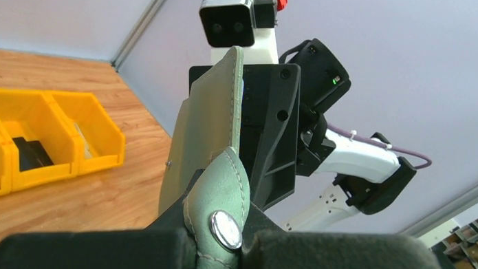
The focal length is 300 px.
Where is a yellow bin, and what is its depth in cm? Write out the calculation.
Position in the image: (25, 117)
Edges: (16, 89), (51, 181)
Size in pixels = sqrt((51 - 16)^2 + (181 - 89)^2) = 98 px
Physical size ≈ 18.3 cm
Depth = focal length * physical size / size in pixels = 300 * 18.3 / 98 = 56.0 cm
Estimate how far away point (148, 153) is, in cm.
81.8
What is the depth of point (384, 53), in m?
0.76
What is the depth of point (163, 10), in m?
0.98
